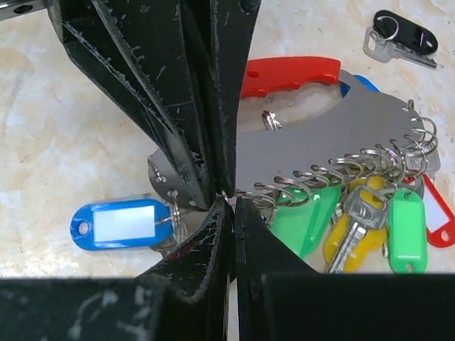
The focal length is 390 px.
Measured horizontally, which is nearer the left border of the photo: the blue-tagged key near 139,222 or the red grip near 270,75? the blue-tagged key
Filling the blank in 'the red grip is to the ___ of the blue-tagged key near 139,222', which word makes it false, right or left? left
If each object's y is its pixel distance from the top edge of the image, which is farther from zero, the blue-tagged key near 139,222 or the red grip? the blue-tagged key
